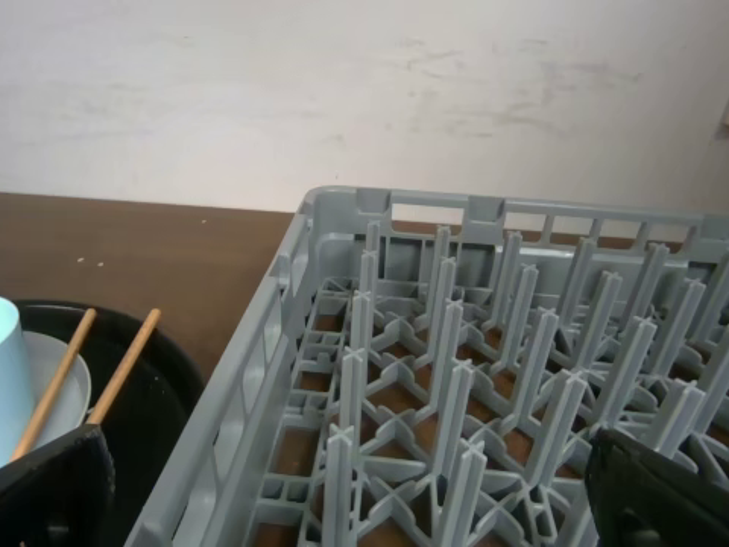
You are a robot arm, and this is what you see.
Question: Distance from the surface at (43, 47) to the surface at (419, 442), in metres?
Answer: 0.613 metres

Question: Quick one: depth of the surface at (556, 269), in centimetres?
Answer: 43.7 centimetres

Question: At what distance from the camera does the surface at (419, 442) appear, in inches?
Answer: 11.8 inches

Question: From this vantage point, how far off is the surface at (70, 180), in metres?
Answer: 0.640 metres

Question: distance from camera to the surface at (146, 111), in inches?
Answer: 23.1 inches

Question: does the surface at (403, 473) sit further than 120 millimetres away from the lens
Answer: yep

